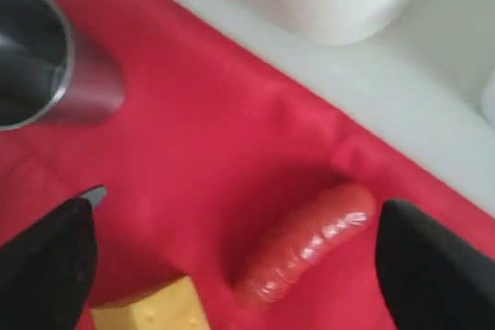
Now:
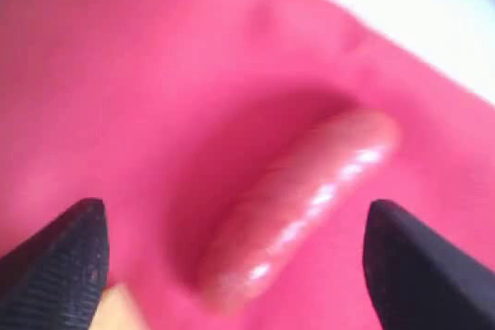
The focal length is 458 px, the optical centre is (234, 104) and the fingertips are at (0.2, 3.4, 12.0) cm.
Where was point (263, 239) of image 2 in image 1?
[275, 263]
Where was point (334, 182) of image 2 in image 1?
[323, 232]
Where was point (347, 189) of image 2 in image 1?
[334, 239]
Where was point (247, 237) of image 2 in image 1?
[266, 260]
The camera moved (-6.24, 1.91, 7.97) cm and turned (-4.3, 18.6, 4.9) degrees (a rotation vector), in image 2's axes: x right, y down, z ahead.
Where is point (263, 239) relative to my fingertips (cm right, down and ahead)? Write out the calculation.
In image 1: (275, 263)
Lens distortion: small
With the camera's turn undone = (275, 263) rotated by (4.3, -18.6, -4.9) degrees = (137, 230)
Parallax in x = 137 - 263 = -126 px
Pixels from centre = 137 - 234 = -97 px
Depth = (focal length × move right - pixels from centre × move ahead) / parallax = (458 × (-6.24) - (-97) × 7.97) / (-126) = (-2857.92 - (-773.09)) / (-126) = -2084.83 / (-126) = 16.5 cm
Right of the camera = (x - centre x) × depth / focal length = (263 - 234) × 16.5 / 458 = 1.0 cm
Down from the camera = (y - centre y) × depth / focal length = (239 - 104) × 16.5 / 458 = 4.9 cm
Offset = (right, down, depth) - fingertips = (1.0, 4.9, 16.5) - (0.2, 3.4, 12.0) = (0.8, 1.5, 4.5) cm
Between the fingers? no
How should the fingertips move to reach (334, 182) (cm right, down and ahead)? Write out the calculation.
In image 1: (323, 232)
Lens distortion: small
With the camera's turn undone = (323, 232) rotated by (4.3, -18.6, -4.9) degrees = (182, 193)
Parallax in x = 182 - 334 = -152 px
Pixels from centre = 182 - 234 = -52 px
Depth = (focal length × move right - pixels from centre × move ahead) / parallax = (458 × (-6.24) - (-52) × 7.97) / (-152) = (-2857.92 - (-414.44)) / (-152) = -2443.48 / (-152) = 16.1 cm
Right of the camera = (x - centre x) × depth / focal length = (334 - 234) × 16.1 / 458 = 3.5 cm
Down from the camera = (y - centre y) × depth / focal length = (182 - 104) × 16.1 / 458 = 2.7 cm
Offset = (right, down, depth) - fingertips = (3.5, 2.7, 16.1) - (0.2, 3.4, 12.0) = (3.3, -0.7, 4.1) cm
Between the fingers? no
